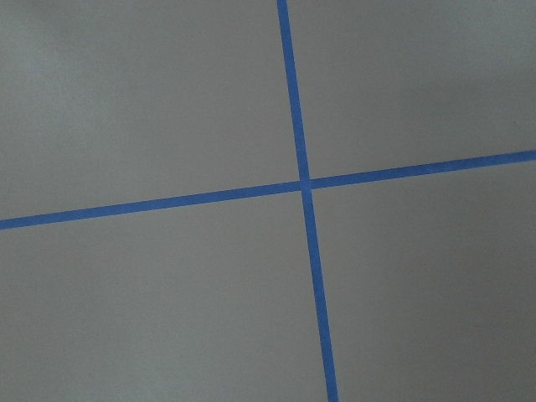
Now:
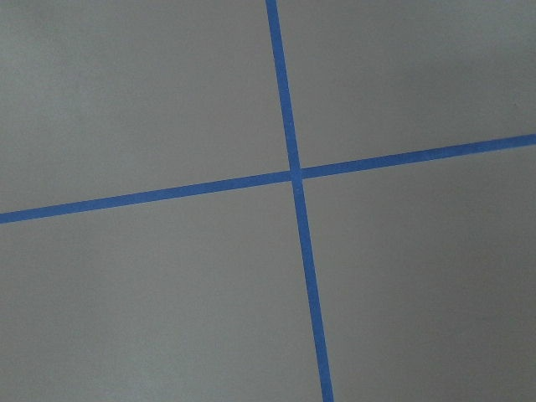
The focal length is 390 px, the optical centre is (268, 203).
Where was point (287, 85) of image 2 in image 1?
[298, 99]
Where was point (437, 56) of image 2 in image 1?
[442, 75]
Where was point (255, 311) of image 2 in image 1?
[264, 316]
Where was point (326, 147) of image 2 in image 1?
[334, 159]
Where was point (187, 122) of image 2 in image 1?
[201, 132]
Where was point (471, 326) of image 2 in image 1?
[471, 332]
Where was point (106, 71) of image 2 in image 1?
[125, 82]
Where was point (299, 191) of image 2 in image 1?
[308, 201]
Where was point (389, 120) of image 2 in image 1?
[395, 134]
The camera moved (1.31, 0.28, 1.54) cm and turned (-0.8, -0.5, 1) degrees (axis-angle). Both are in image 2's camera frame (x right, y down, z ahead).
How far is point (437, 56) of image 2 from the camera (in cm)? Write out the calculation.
Match in image 1: (442, 75)
Lens distortion: small
With the camera's turn undone = (442, 75) rotated by (0.8, 0.5, -1) degrees = (445, 65)
Parallax in y = 65 − 56 = 9 px, too small to triangulate
Depth ≈ 35.4 cm
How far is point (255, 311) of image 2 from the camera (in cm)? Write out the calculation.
Match in image 1: (264, 316)
Lens distortion: small
With the camera's turn undone = (264, 316) rotated by (0.8, 0.5, -1) degrees = (269, 310)
Parallax in x = 269 − 255 = 14 px
Pixels from centre = 269 − 268 = 1 px
Depth = (focal length × move right − pixels from centre × move ahead) ÷ parallax = (390 × 1.31 − 1 × 1.54) ÷ 14 = (510.9 − 1.54) ÷ 14 = 509.36 ÷ 14 = 36.4 cm
